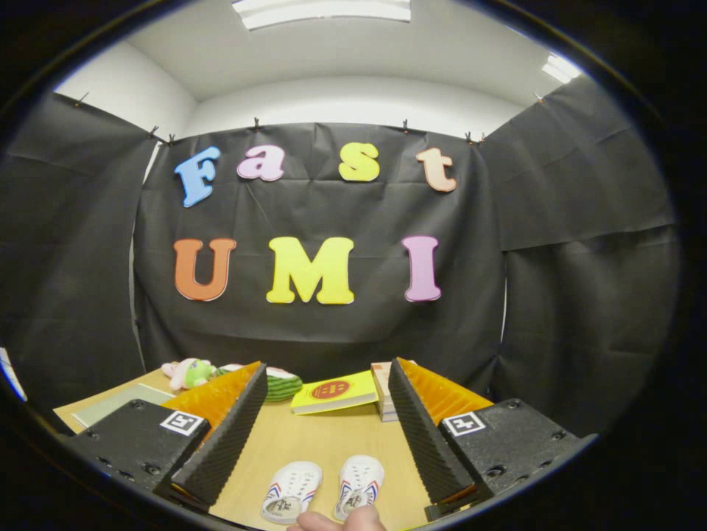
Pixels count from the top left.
distance from the plush toy located at (188, 372) to the yellow book located at (336, 391) (cm)	49.9
direct distance the watermelon toy located at (282, 386)–the wooden bench located at (324, 443) (cm)	26.0
the plush toy located at (188, 372) depth (from camera) (cm)	56.0
